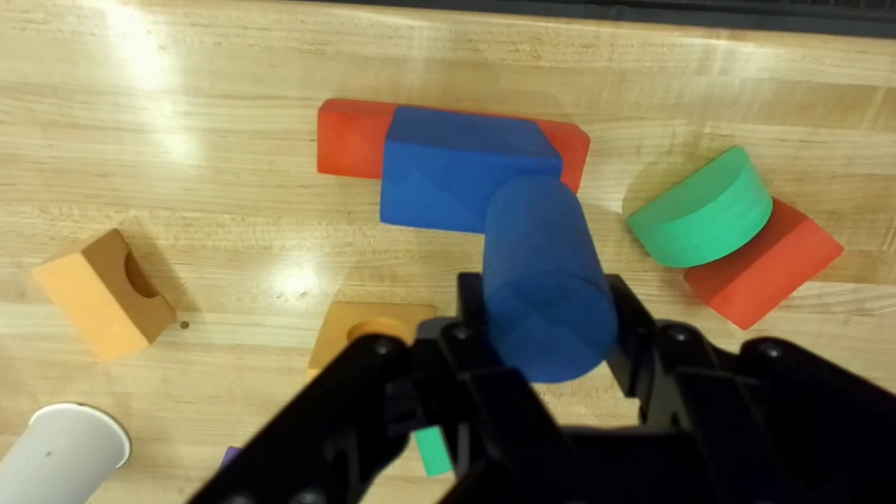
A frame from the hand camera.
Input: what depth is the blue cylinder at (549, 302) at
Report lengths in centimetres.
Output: 14.1cm
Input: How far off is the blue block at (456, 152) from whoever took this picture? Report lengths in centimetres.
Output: 20.6cm
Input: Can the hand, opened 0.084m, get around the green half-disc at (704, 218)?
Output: Yes
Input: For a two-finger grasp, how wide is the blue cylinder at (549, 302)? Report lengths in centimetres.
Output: 3.5cm
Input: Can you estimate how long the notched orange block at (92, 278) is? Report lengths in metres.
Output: 0.076m
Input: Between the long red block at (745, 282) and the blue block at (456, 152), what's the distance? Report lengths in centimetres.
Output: 21.8cm
